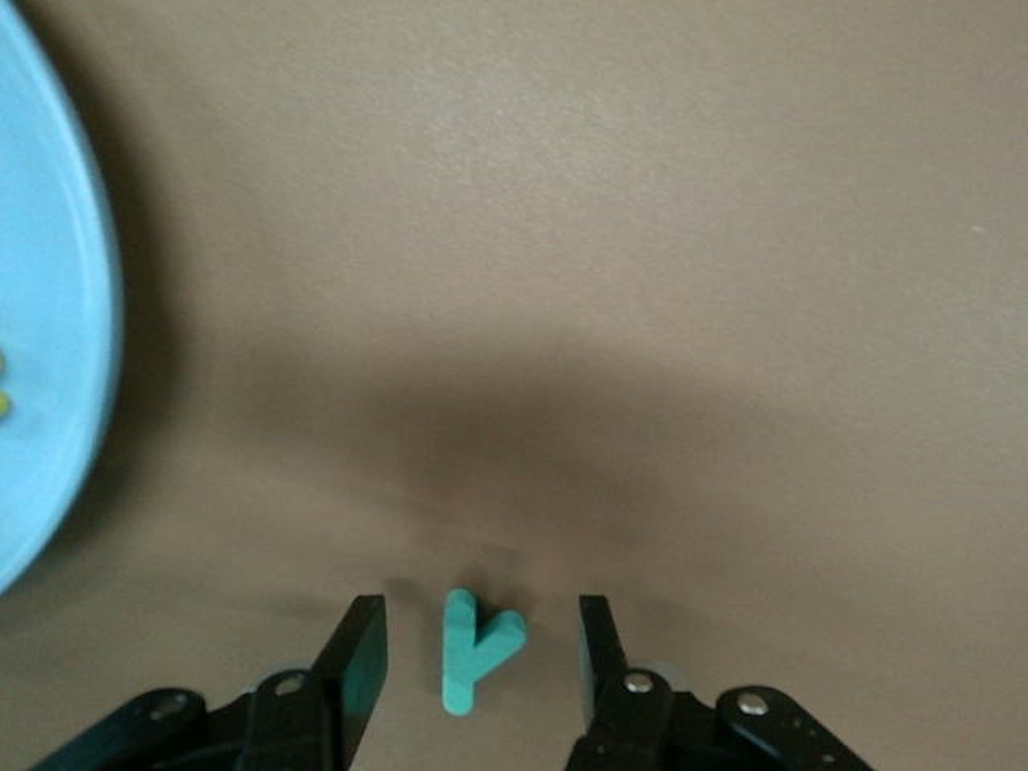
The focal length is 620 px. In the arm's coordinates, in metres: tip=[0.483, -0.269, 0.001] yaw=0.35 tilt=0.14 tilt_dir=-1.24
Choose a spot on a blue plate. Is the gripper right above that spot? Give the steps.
Blue plate: at (58, 252)
Going straight down, the gripper lands at: (481, 617)
Gap right in the image ≈ -0.098 m
Gap up in the image ≈ 0.100 m
Image right, in the arm's axes = (cos(yaw), sin(yaw)) = (cos(0.35), sin(0.35)) = (0.939, 0.343)
Image up, in the arm's axes = (-sin(yaw), cos(yaw)) = (-0.343, 0.939)
Move = gap right · image right + gap up · image up = -0.098 · (0.939, 0.343) + 0.100 · (-0.343, 0.939) = (-0.126, 0.060) m
Target = tip + move = (0.483, -0.269) + (-0.126, 0.060) = (0.357, -0.209) m
Length of the move = √((-0.126)² + 0.060²) = 0.140 m
Lined up (within 0.02 m)? 0.140 ≥ 0.02, so no
